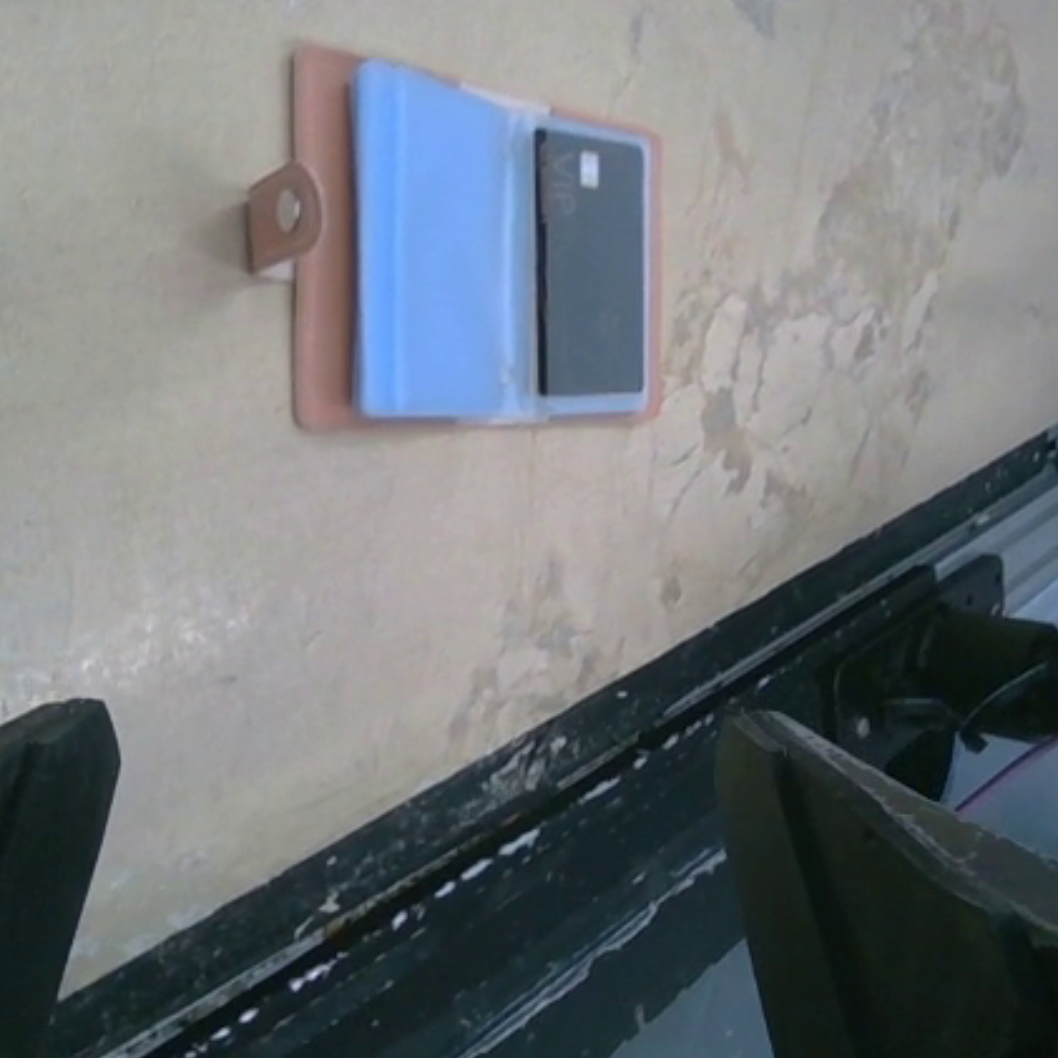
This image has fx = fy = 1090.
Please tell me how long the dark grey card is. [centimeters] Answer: 8.6 centimeters
